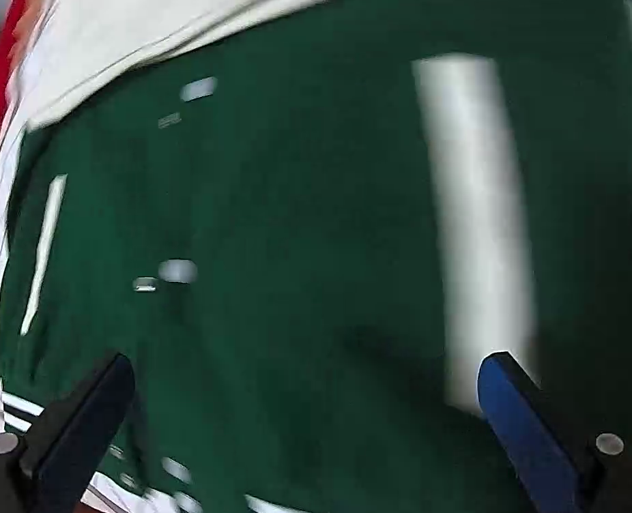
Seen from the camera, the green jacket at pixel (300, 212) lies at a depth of 8 inches.
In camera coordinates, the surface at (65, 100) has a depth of 14 inches.
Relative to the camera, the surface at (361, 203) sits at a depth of 7 inches.
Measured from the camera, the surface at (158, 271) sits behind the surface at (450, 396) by 4 inches.
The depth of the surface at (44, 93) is 16 inches.
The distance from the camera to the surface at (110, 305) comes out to 11 inches.
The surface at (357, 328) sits 7 inches from the camera.
